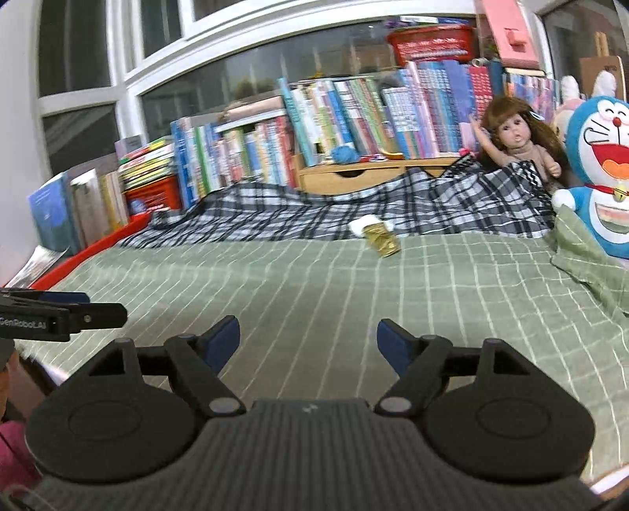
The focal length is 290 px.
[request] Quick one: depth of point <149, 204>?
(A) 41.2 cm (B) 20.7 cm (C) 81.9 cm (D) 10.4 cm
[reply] (C)
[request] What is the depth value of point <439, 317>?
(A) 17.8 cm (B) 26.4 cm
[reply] (B)
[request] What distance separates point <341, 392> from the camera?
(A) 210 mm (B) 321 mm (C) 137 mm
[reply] (A)
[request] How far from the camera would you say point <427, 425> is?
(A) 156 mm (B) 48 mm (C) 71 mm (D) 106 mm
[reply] (B)
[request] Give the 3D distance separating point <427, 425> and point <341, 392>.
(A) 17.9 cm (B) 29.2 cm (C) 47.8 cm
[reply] (A)
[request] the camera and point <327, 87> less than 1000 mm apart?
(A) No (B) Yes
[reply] (B)
